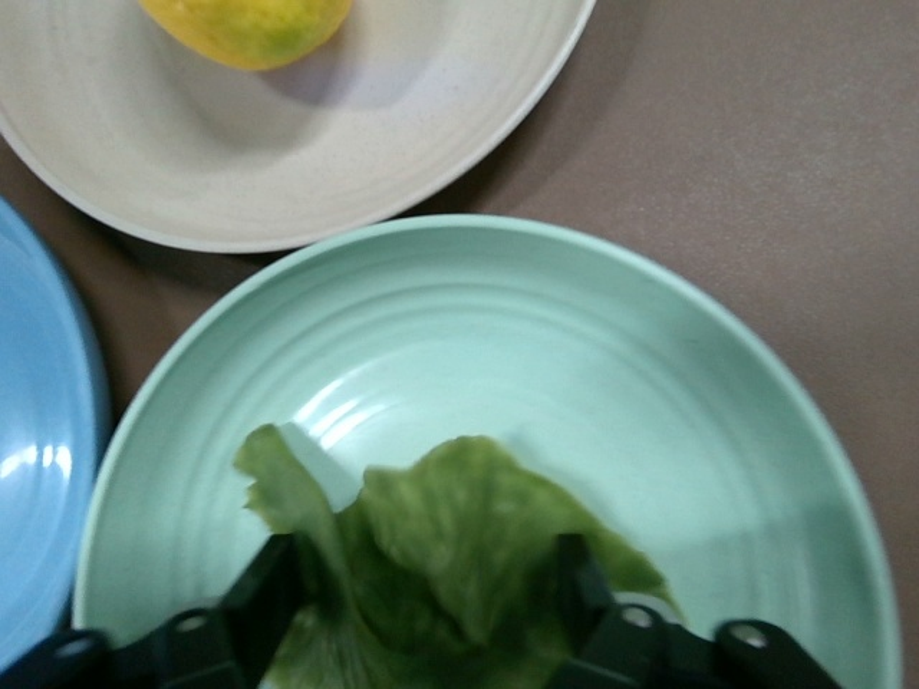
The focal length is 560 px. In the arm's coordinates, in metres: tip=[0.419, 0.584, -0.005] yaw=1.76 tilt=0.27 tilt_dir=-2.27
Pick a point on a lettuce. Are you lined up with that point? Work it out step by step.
Lettuce: at (461, 531)
Spot straight below the gripper: (426, 548)
Offset right in the picture ≈ 0.014 m
Offset up in the picture ≈ 0.010 m
Picture right, in the arm's axes = (cos(yaw), sin(yaw)) = (cos(1.76), sin(1.76)) = (-0.188, 0.982)
Picture up, in the arm's axes = (-sin(yaw), cos(yaw)) = (-0.982, -0.188)
Move = offset right · picture right + offset up · picture up = 0.014 · (-0.188, 0.982) + 0.010 · (-0.982, -0.188) = (-0.012, 0.012) m
Goal = tip + move = (0.419, 0.584) + (-0.012, 0.012) = (0.407, 0.596) m
Distance to move = √((-0.012)² + 0.012²) = 0.017 m
Lined up (within 0.02 m)? 0.017 < 0.02, so yes
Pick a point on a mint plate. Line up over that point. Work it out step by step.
Mint plate: at (575, 329)
Spot straight below the gripper: (426, 548)
Offset right in the picture ≈ 0.044 m
Offset up in the picture ≈ 0.062 m
Picture right, in the arm's axes = (cos(yaw), sin(yaw)) = (cos(1.76), sin(1.76)) = (-0.188, 0.982)
Picture up, in the arm's axes = (-sin(yaw), cos(yaw)) = (-0.982, -0.188)
Move = offset right · picture right + offset up · picture up = 0.044 · (-0.188, 0.982) + 0.062 · (-0.982, -0.188) = (-0.069, 0.032) m
Goal = tip + move = (0.419, 0.584) + (-0.069, 0.032) = (0.350, 0.616) m
Distance to move = √((-0.069)² + 0.032²) = 0.076 m
Lined up already (within 0.02 m)? 0.076 ≥ 0.02, so no
